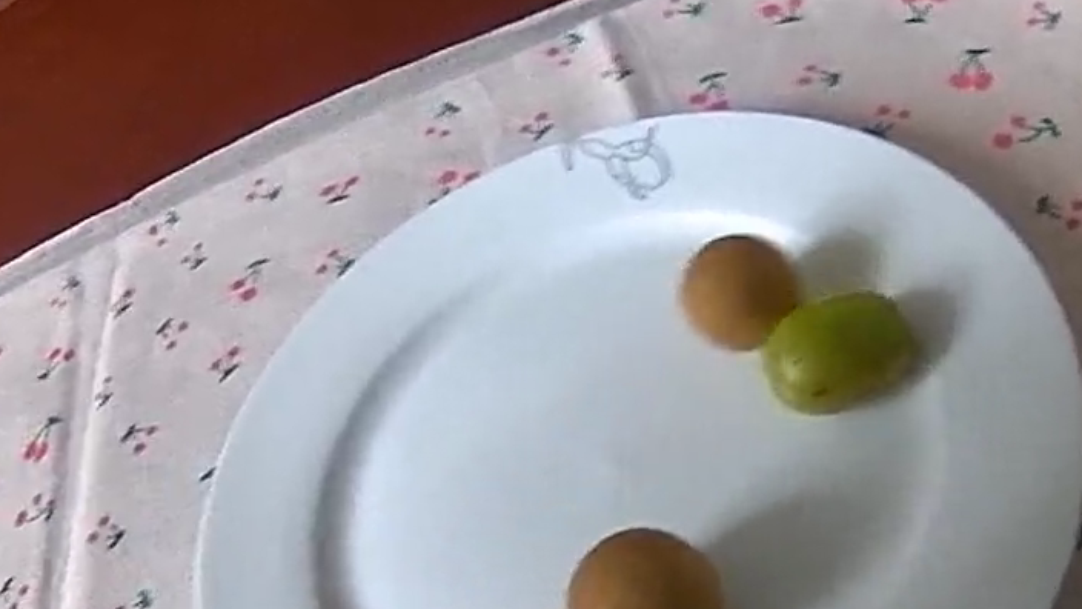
Q: Tallying items from right to left across the image, does the brown fruit at (638, 594) get tallied before the green fruit at (835, 351)?
A. no
B. yes
A: A. no
Q: If I'm looking into the lens and want the green fruit at (835, 351) moved next to the brown fruit at (638, 594), do I move it to my left or right?
A. left
B. right
A: B. right
